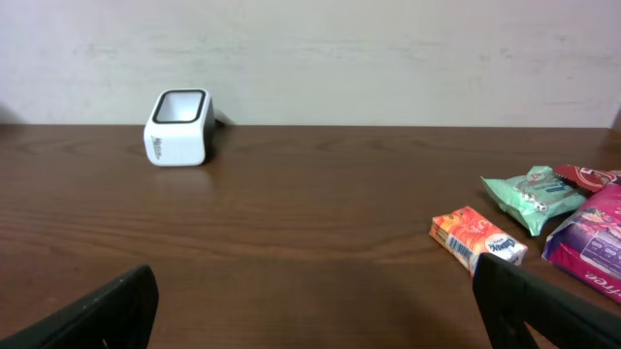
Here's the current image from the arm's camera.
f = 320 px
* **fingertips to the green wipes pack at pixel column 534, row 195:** 36.7 cm
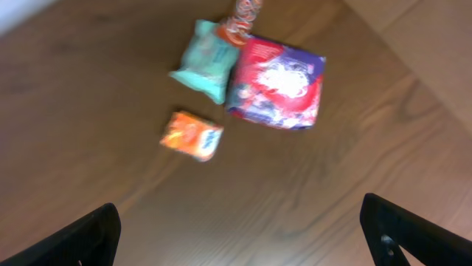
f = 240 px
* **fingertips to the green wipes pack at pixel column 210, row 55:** 32.7 cm
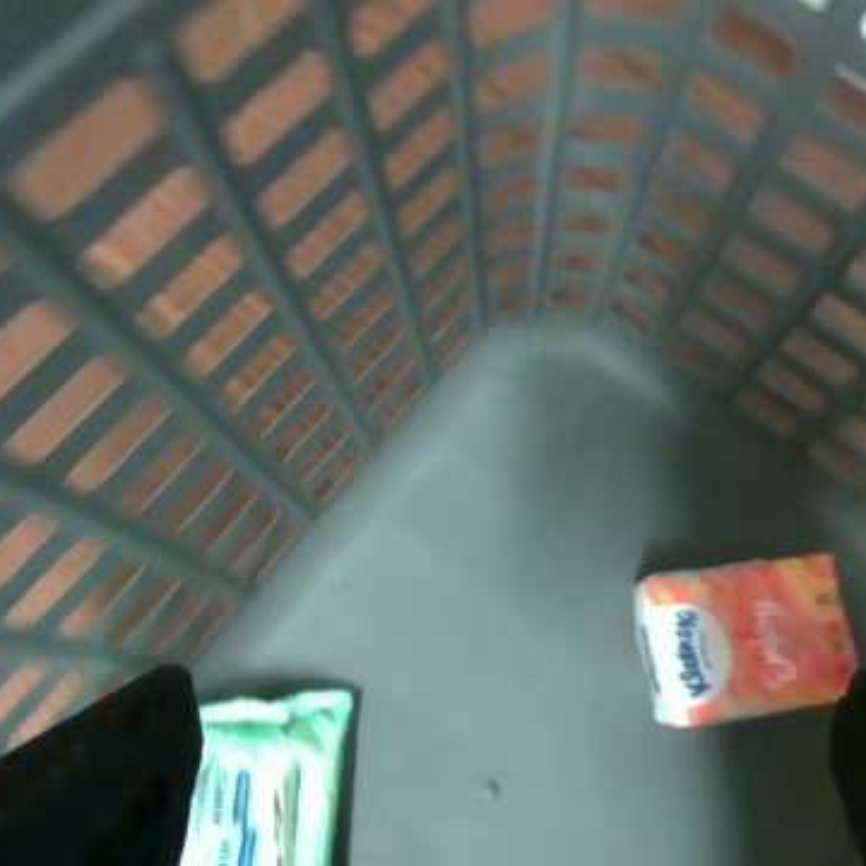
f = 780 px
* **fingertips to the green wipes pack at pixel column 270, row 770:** 20.3 cm
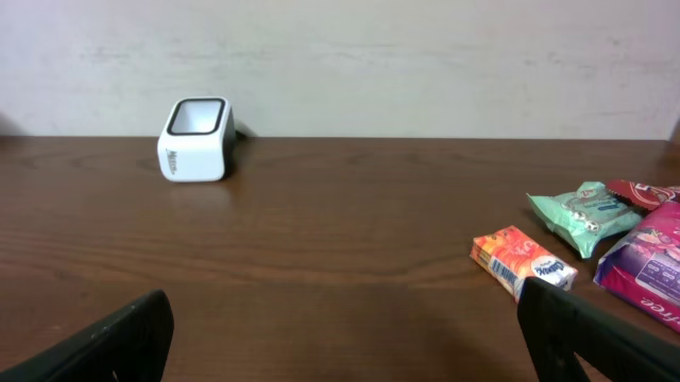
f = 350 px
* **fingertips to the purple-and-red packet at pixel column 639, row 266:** 31.6 cm
